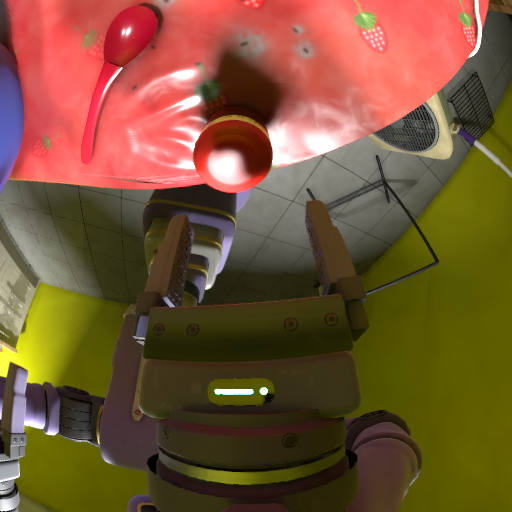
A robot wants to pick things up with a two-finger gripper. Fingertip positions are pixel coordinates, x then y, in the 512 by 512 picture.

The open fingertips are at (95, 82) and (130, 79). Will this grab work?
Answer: Yes

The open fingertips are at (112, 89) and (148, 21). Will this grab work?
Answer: No

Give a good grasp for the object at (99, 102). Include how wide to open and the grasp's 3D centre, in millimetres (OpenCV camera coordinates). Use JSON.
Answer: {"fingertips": [[91, 85], [118, 101]], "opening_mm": 37, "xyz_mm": [-140, -151, 130]}

